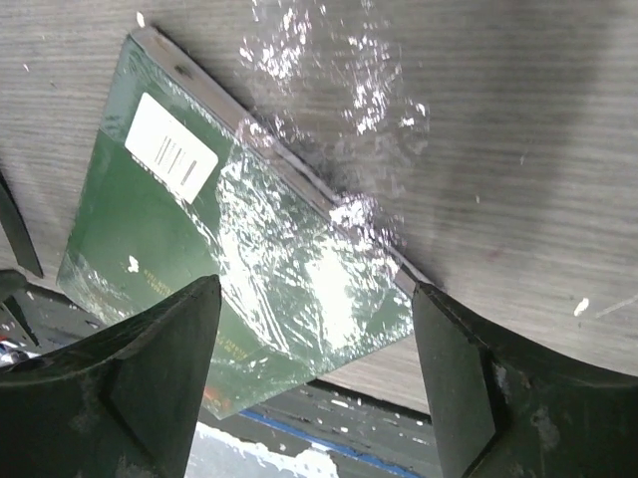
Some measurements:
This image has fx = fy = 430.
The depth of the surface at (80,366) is 0.074 meters.
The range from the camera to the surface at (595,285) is 0.141 meters.
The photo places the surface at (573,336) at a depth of 0.156 meters.
